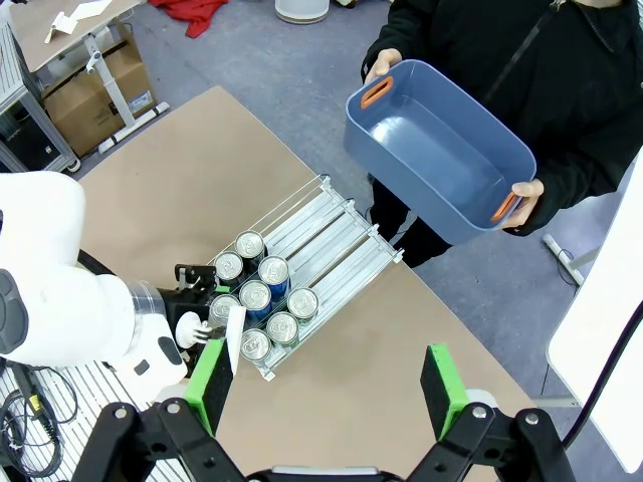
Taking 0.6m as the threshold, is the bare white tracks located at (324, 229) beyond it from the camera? yes
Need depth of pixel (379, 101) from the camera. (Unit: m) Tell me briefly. Estimated at 0.574m.
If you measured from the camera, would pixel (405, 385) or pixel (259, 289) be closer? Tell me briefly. Pixel (259, 289).
